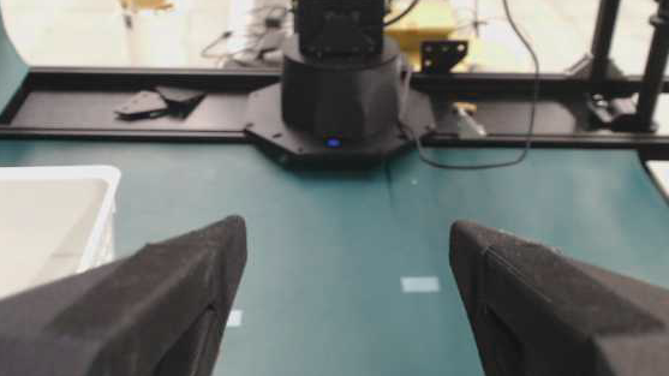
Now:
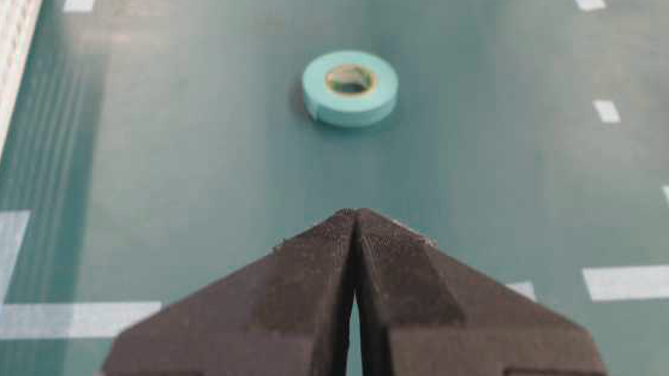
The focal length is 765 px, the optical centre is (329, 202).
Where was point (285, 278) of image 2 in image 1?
on the gripper
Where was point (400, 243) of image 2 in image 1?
on the gripper
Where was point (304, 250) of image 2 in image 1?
on the gripper
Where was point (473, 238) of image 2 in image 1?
out of view
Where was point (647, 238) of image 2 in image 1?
out of view
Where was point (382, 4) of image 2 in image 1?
[425, 371]
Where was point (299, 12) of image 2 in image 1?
out of view
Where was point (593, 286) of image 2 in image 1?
out of view
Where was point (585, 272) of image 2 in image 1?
out of view
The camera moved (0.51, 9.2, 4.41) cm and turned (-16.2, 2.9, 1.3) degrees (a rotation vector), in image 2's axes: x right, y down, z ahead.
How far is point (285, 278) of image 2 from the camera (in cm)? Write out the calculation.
In image 1: it moves with the camera, so can't triangulate
Estimated depth ≈ 10.6 cm
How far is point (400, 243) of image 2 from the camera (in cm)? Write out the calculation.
In image 1: it moves with the camera, so can't triangulate
Estimated depth ≈ 12.6 cm
